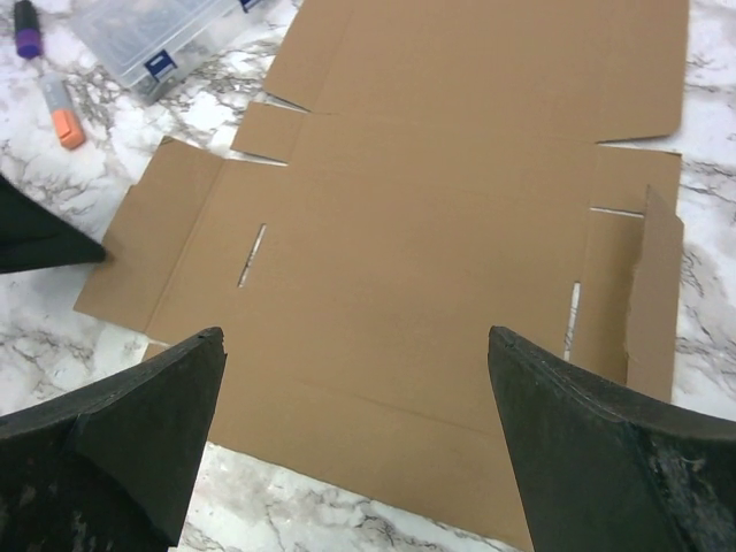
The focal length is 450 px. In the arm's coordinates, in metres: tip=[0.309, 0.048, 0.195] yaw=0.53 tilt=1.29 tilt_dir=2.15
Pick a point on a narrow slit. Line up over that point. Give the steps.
Narrow slit: at (261, 230)
Spot straight below the gripper: (410, 410)
Error right in the image ≈ -0.121 m
Error up in the image ≈ 0.155 m
Image right, in the arm's axes = (cos(yaw), sin(yaw)) = (cos(0.53), sin(0.53)) = (0.863, 0.506)
Image up, in the arm's axes = (-sin(yaw), cos(yaw)) = (-0.506, 0.863)
Move = error right × image right + error up × image up = -0.121 × (0.863, 0.506) + 0.155 × (-0.506, 0.863) = (-0.183, 0.073) m
New position = tip + move = (0.309, 0.048) + (-0.183, 0.073) = (0.126, 0.121) m
Length of the move = √((-0.183)² + 0.073²) = 0.197 m
Lined up before moving (within 0.02 m)? 0.197 ≥ 0.02, so no
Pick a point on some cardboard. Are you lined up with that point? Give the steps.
Cardboard: at (443, 201)
Spot straight below the gripper: (410, 410)
Error right in the image ≈ 0.036 m
Error up in the image ≈ 0.162 m
Image right, in the arm's axes = (cos(yaw), sin(yaw)) = (cos(0.53), sin(0.53)) = (0.863, 0.506)
Image up, in the arm's axes = (-sin(yaw), cos(yaw)) = (-0.506, 0.863)
Move = error right × image right + error up × image up = 0.036 × (0.863, 0.506) + 0.162 × (-0.506, 0.863) = (-0.051, 0.158) m
New position = tip + move = (0.309, 0.048) + (-0.051, 0.158) = (0.258, 0.206) m
Length of the move = √((-0.051)² + 0.158²) = 0.166 m
Lined up (within 0.02 m)? 0.166 ≥ 0.02, so no
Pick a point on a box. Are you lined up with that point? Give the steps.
Box: at (150, 43)
Spot straight below the gripper: (410, 410)
Error right in the image ≈ -0.237 m
Error up in the image ≈ 0.355 m
Image right, in the arm's axes = (cos(yaw), sin(yaw)) = (cos(0.53), sin(0.53)) = (0.863, 0.506)
Image up, in the arm's axes = (-sin(yaw), cos(yaw)) = (-0.506, 0.863)
Move = error right × image right + error up × image up = -0.237 × (0.863, 0.506) + 0.355 × (-0.506, 0.863) = (-0.384, 0.186) m
New position = tip + move = (0.309, 0.048) + (-0.384, 0.186) = (-0.075, 0.234) m
Length of the move = √((-0.384)² + 0.186²) = 0.427 m
Lined up (within 0.02 m)? 0.427 ≥ 0.02, so no
